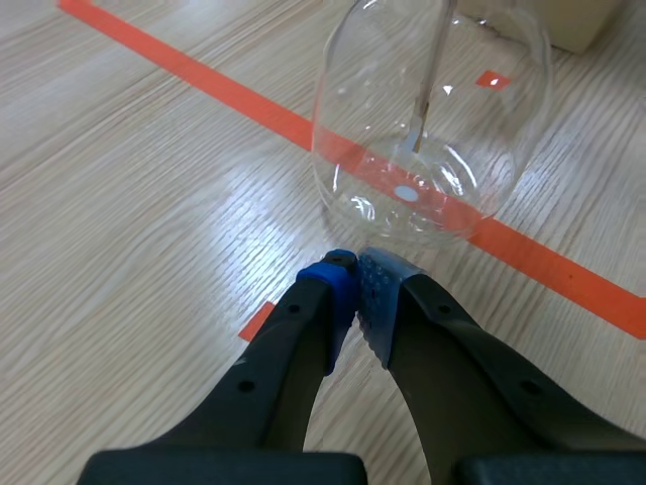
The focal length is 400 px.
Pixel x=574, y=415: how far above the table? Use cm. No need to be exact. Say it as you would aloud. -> Eight centimetres
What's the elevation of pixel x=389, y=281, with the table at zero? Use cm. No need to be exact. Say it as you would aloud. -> Five centimetres
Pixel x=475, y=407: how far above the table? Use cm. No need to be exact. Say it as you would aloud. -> Seven centimetres
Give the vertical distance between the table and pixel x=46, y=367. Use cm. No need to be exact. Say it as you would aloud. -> Zero centimetres
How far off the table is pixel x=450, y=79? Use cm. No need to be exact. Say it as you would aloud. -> Zero centimetres
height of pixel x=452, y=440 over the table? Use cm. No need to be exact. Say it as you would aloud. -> Five centimetres
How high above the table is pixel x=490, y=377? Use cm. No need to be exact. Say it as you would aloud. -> Eight centimetres
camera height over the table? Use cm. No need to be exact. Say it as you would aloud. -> Sixteen centimetres
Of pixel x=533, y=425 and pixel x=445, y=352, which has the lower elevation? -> Pixel x=445, y=352
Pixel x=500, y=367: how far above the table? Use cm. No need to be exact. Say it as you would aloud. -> Eight centimetres
